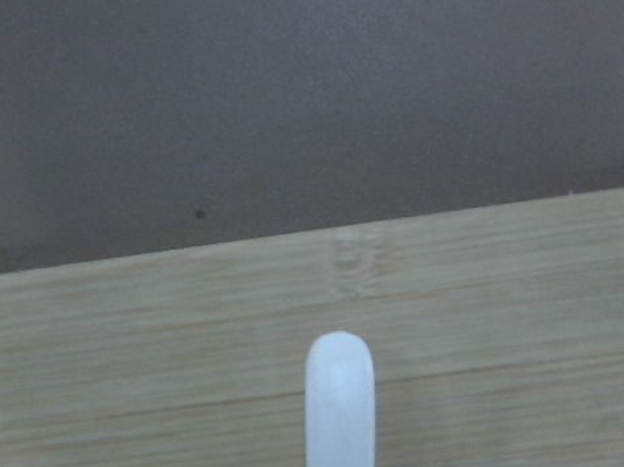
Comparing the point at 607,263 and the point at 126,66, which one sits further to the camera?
the point at 126,66

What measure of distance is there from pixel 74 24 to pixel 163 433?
0.119 m

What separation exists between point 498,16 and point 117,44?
0.360 ft

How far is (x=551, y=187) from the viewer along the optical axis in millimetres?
175

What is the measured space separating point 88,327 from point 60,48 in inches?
3.23

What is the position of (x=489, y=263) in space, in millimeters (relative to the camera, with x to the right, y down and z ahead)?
(46, 8, 159)

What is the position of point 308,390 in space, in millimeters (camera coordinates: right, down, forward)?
(-1, 38, 147)

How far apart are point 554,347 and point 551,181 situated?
0.157 feet

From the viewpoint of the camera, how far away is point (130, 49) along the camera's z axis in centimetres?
17.9

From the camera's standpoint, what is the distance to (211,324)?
0.525ft

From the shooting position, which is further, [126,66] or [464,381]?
[126,66]

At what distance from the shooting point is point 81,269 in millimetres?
161

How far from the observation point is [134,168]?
0.178 metres

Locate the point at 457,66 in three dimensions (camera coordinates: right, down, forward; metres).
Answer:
(0.042, -0.048, 0.177)

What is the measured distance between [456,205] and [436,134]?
0.021 m

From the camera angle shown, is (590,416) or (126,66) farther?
(126,66)

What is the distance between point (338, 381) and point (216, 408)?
3.7 centimetres

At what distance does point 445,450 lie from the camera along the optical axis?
0.158 metres

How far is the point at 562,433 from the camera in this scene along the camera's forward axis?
0.157 metres

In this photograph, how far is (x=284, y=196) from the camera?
0.581 ft

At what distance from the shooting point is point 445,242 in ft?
0.524
